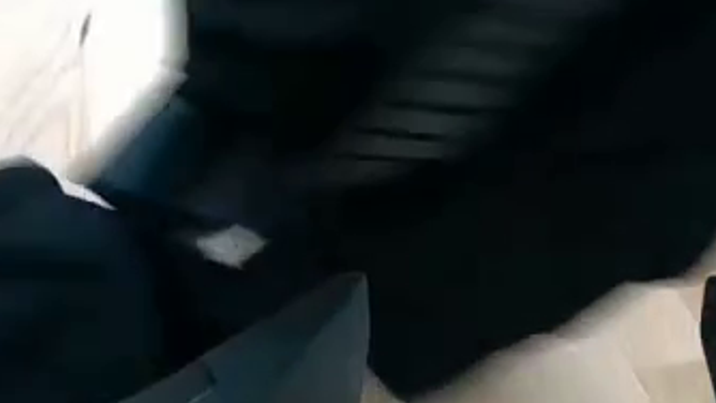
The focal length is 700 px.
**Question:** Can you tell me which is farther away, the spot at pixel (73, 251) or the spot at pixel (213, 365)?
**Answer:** the spot at pixel (73, 251)

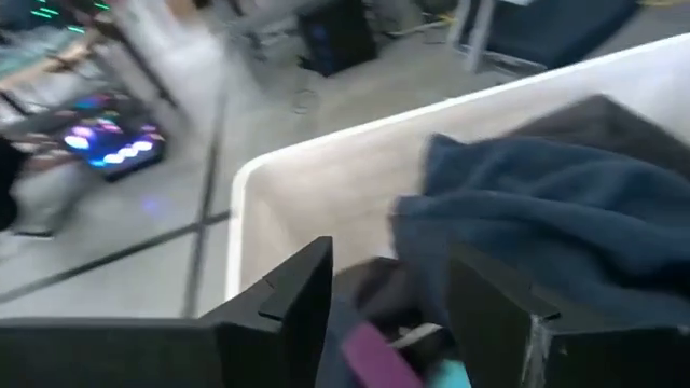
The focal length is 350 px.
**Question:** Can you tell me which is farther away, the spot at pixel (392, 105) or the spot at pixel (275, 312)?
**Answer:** the spot at pixel (392, 105)

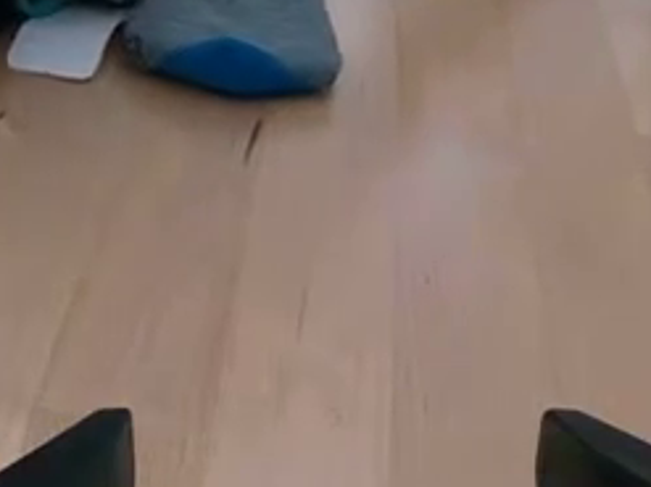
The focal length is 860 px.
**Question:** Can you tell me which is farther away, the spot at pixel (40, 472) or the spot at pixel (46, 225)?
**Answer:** the spot at pixel (46, 225)

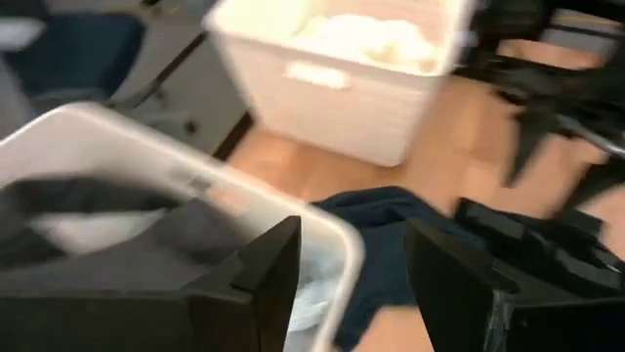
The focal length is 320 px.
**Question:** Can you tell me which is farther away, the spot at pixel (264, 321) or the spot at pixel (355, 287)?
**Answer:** the spot at pixel (355, 287)

